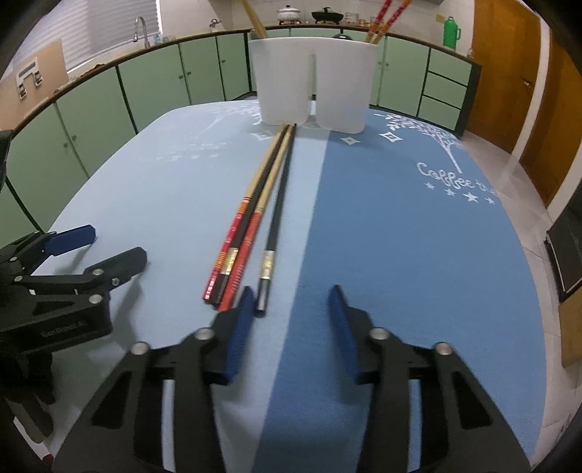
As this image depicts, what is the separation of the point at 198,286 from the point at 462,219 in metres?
0.222

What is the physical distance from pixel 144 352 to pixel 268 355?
2.49 inches

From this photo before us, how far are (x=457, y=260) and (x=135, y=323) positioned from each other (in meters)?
0.231

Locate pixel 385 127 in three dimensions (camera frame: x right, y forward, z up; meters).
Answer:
(0.133, 0.270, 0.158)

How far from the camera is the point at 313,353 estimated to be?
0.342 ft

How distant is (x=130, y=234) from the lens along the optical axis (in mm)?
158

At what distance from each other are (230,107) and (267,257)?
0.318 metres

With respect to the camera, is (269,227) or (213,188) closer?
(269,227)

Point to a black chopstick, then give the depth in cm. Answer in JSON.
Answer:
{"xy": [276, 207], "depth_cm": 16.5}

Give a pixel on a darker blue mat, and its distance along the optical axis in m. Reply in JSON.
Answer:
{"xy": [400, 237], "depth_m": 0.150}

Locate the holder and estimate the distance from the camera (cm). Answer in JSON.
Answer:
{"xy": [283, 82], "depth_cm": 21.7}

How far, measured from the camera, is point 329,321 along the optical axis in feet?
0.378

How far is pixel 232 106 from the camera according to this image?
1.084ft

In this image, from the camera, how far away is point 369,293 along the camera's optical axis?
124mm

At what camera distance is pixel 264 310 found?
0.119m

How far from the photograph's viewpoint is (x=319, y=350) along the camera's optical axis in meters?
0.105

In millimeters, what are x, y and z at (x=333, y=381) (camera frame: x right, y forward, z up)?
(21, 94, -72)

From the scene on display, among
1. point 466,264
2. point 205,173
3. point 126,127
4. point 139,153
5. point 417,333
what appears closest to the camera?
point 417,333

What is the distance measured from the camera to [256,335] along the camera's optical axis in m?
0.111

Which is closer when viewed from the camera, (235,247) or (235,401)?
(235,401)
